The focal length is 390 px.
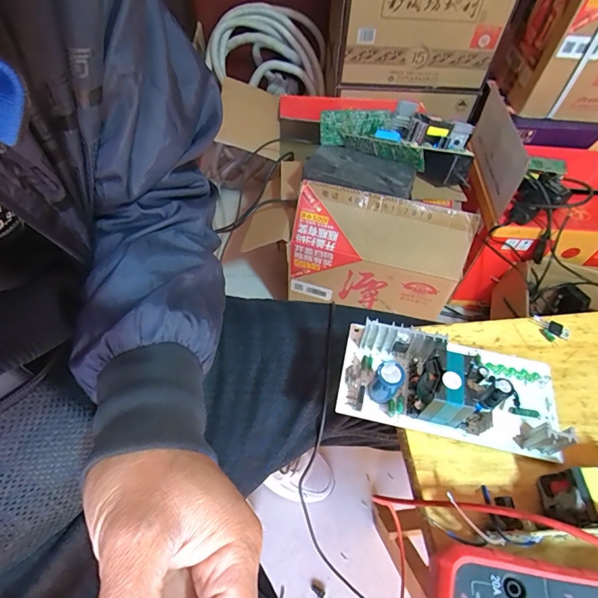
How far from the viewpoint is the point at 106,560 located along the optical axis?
0.156 meters

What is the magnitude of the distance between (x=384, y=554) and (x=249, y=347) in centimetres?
52.6

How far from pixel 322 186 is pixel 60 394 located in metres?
0.536

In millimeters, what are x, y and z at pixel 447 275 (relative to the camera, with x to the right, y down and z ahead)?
(258, -42, 676)

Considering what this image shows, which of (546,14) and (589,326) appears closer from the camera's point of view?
(589,326)

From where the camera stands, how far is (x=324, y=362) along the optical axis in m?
0.374

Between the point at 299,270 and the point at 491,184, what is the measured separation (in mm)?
434

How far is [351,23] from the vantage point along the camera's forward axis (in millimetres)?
858

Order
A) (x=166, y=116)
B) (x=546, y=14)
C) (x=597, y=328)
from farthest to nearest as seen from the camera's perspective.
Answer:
(x=546, y=14), (x=597, y=328), (x=166, y=116)

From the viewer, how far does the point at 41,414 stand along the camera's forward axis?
0.804 ft

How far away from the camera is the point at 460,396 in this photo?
0.231 meters

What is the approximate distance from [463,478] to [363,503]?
21.73 inches

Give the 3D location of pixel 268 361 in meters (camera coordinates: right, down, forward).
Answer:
(-0.030, 0.061, 0.379)

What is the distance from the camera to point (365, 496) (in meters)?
0.739

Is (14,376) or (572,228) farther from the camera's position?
(572,228)

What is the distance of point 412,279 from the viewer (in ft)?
2.335

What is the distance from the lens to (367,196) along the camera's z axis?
66.8 cm

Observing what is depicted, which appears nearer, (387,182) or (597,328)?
(597,328)

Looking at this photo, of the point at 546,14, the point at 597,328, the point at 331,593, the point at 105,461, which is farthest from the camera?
the point at 546,14

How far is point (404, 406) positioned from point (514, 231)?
0.681 m

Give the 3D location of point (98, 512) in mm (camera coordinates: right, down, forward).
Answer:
(-88, 94, 171)

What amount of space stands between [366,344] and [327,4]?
117.7 cm

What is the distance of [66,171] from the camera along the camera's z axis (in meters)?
0.243
